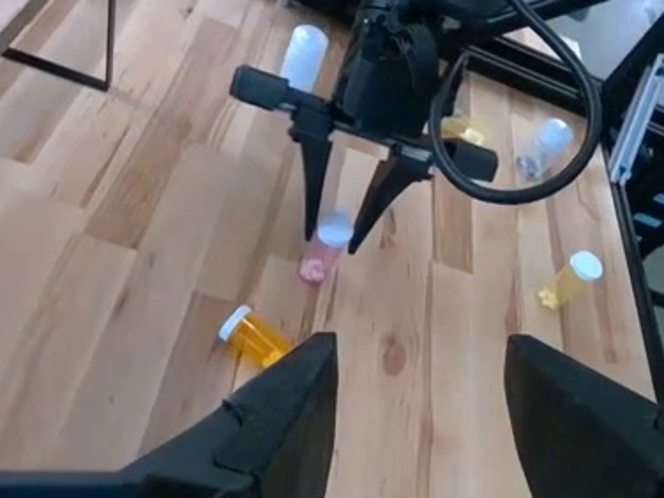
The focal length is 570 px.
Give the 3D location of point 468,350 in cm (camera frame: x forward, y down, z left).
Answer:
(44.7, 8.1, -10.9)

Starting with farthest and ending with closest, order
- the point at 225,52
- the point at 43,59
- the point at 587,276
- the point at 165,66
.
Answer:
the point at 225,52 → the point at 165,66 → the point at 43,59 → the point at 587,276

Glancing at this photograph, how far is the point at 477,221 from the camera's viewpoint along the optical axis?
53.5 cm

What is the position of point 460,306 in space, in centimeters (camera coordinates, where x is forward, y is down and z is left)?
(46.9, 4.8, -10.7)

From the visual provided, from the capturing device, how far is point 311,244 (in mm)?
434

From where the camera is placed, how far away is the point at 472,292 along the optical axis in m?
0.48

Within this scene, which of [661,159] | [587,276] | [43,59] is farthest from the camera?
[661,159]

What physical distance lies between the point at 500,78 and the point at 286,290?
0.42m

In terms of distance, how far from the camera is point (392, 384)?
0.41m

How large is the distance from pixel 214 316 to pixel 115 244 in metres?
0.09

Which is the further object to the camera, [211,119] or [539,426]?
[211,119]

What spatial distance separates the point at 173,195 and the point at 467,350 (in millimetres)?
257

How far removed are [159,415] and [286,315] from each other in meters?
0.11

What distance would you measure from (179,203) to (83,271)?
8.7 cm

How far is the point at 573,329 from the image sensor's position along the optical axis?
0.49 metres

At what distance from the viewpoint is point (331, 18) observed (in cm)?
64.8

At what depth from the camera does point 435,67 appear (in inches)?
13.46

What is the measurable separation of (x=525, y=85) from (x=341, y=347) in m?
0.45

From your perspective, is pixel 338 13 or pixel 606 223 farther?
pixel 338 13

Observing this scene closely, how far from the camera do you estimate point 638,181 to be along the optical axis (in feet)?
2.46

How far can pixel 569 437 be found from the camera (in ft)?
0.25

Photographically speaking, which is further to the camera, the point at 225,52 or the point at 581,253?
the point at 225,52

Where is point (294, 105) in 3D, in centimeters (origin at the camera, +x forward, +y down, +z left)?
(36.9, -9.1, 2.3)
